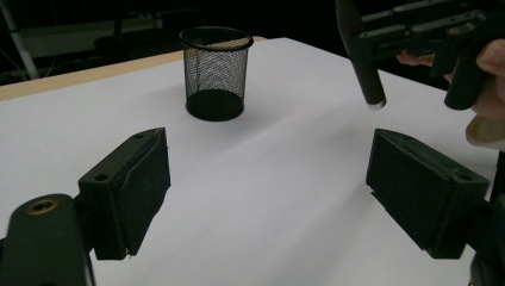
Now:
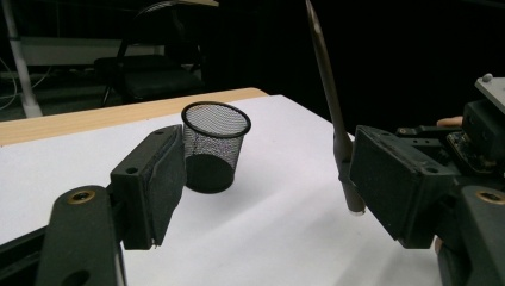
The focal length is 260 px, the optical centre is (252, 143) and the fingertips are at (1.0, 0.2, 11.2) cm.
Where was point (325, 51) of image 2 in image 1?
out of view
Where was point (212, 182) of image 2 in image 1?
[221, 110]
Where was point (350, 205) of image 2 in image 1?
[368, 98]
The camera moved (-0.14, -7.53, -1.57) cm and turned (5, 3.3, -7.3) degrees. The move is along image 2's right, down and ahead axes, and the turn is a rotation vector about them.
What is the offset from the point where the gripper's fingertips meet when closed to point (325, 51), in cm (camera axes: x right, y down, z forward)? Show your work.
In image 1: out of view, so can't triangulate
Depth ≈ 16.0 cm
Right of the camera = (x - centre x) · depth / focal length = (325 - 252) · 16.0 / 260 = 4.5 cm
Down from the camera = (y - centre y) · depth / focal length = (51 - 143) · 16.0 / 260 = -5.7 cm
Offset = (right, down, depth) - fingertips = (4.5, -5.7, 16.0) - (1.0, 0.2, 11.2) = (3.5, -5.9, 4.8) cm
Would the fingertips close on that exact spot? no
